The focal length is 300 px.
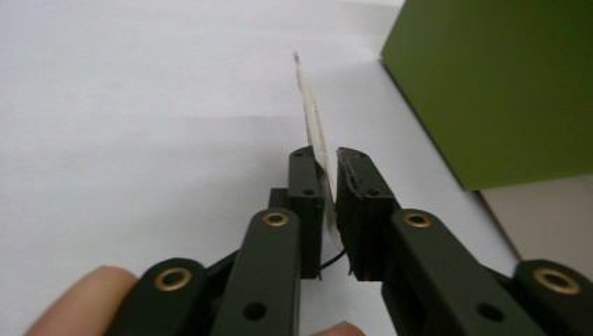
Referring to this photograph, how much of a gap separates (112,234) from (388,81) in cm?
18.9

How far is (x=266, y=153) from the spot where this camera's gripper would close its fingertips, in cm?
5.2

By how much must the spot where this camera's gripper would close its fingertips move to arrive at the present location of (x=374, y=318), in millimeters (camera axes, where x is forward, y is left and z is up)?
(6, -20, -57)

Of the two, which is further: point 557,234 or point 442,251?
point 557,234

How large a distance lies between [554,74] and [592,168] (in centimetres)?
3.9

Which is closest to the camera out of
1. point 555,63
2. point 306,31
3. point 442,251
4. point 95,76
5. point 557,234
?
point 442,251

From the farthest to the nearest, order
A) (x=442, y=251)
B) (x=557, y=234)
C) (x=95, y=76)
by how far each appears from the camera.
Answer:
(x=95, y=76), (x=557, y=234), (x=442, y=251)

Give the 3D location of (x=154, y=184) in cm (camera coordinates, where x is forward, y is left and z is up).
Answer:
(13.4, 6.3, -0.7)

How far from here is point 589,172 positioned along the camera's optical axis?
0.372 ft

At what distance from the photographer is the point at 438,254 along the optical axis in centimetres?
6.2

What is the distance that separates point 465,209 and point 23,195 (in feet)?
0.66

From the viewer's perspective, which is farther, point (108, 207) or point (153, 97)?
point (153, 97)

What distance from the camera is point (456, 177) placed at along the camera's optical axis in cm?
17.2

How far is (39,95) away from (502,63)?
224mm

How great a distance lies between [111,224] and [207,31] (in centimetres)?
14.7

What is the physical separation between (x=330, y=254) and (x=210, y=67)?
13.3 cm

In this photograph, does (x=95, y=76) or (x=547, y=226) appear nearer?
(x=547, y=226)

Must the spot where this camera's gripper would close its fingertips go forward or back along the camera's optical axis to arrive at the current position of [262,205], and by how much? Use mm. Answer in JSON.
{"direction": "forward", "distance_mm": 26}

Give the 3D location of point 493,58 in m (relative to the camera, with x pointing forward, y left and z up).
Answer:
(0.144, -0.094, 0.053)

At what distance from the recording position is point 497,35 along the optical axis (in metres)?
0.14

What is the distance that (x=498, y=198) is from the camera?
0.521 ft

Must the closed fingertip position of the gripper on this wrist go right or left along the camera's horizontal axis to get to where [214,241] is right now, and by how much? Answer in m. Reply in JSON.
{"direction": "left", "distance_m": 0.043}

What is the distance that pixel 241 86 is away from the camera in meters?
0.18

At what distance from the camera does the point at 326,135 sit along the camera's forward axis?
17.1cm

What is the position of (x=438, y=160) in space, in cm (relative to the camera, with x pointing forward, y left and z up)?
(17.7, -8.3, 0.5)

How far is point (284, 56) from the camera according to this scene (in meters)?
0.21

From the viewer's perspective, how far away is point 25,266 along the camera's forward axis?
0.346ft
